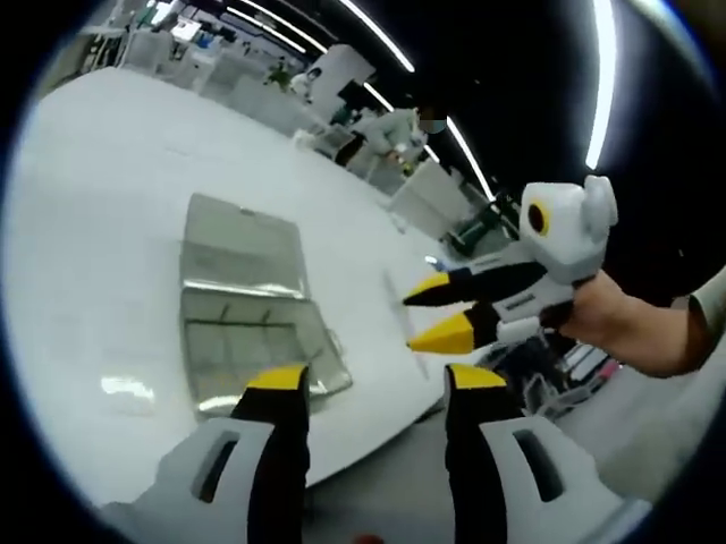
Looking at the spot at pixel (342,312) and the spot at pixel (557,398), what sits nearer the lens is the spot at pixel (342,312).
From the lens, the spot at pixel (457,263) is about 68 inches away.
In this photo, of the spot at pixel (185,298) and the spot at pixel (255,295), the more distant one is the spot at pixel (255,295).
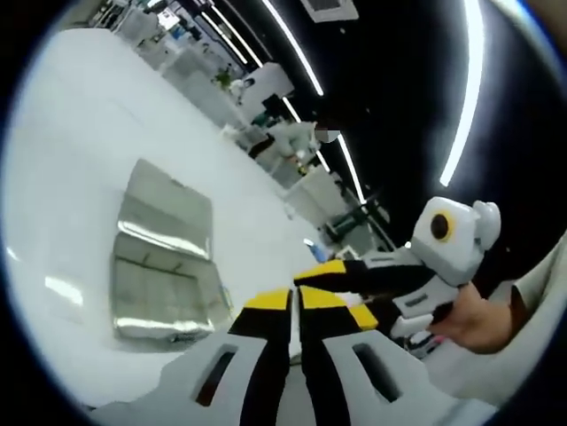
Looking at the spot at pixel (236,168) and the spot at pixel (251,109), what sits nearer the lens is the spot at pixel (236,168).
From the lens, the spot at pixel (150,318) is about 6 inches away.
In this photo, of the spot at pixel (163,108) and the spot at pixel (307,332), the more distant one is the spot at pixel (163,108).
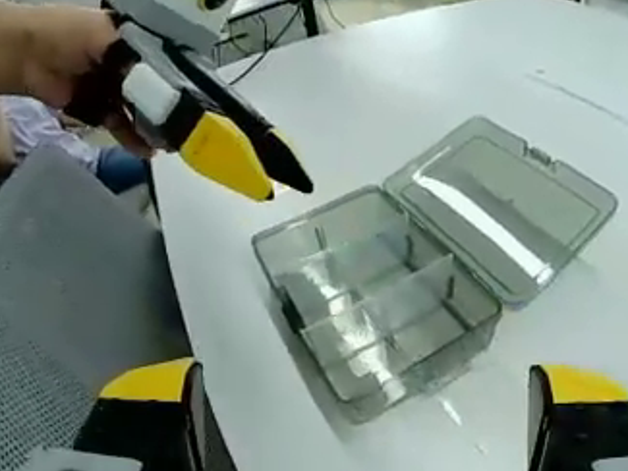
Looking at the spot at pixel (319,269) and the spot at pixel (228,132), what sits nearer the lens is the spot at pixel (228,132).
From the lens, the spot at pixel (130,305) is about 13 inches away.
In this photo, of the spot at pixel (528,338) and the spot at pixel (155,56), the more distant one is the spot at pixel (528,338).
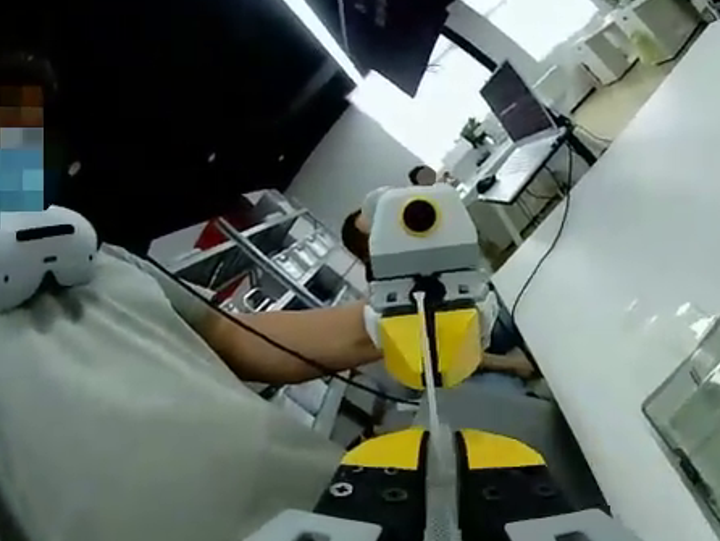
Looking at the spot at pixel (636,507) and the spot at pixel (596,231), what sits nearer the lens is the spot at pixel (636,507).
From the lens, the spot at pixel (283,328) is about 16 inches away.
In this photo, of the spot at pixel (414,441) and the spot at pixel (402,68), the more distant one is the spot at pixel (402,68).
